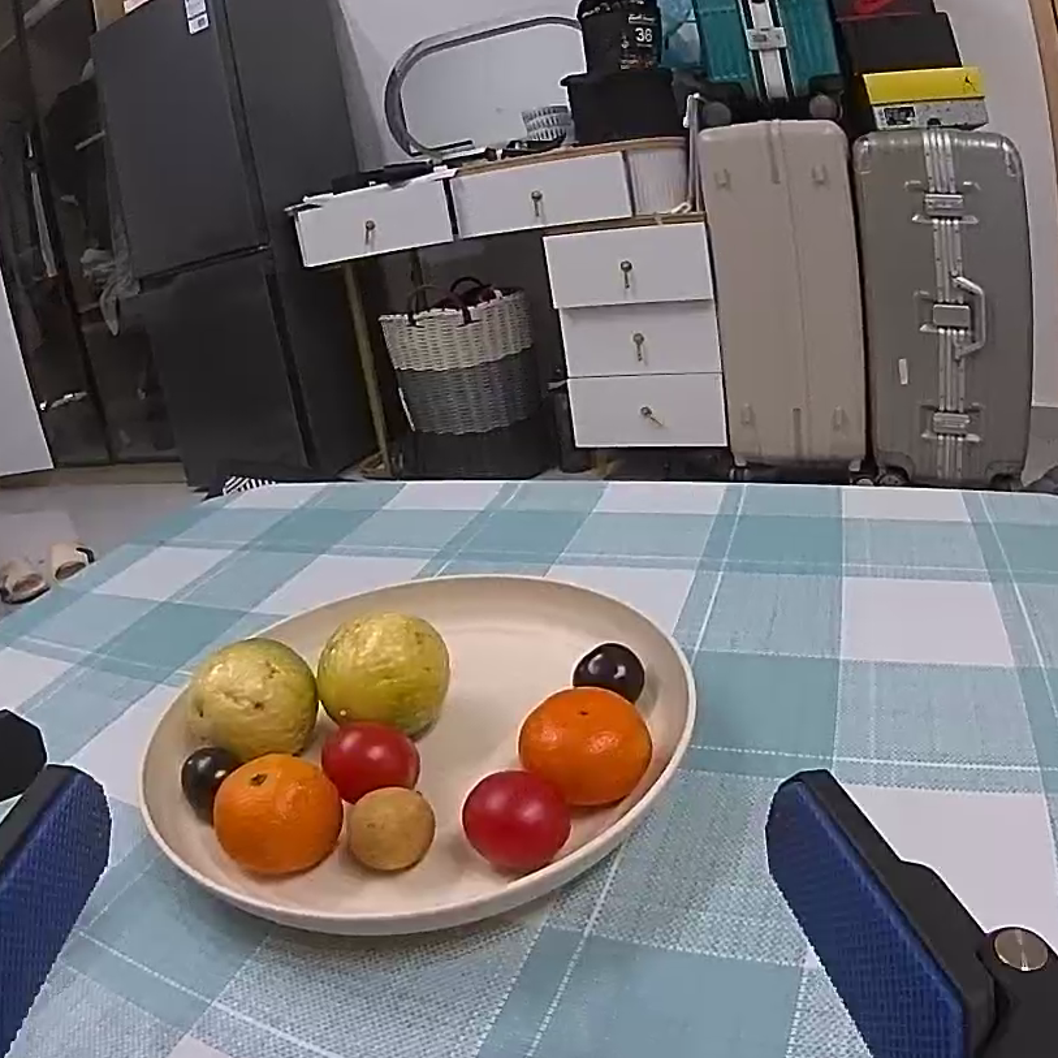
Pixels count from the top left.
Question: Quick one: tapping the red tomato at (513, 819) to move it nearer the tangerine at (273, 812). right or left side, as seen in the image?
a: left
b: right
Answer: b

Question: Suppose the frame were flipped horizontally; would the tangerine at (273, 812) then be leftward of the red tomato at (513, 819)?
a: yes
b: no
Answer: b

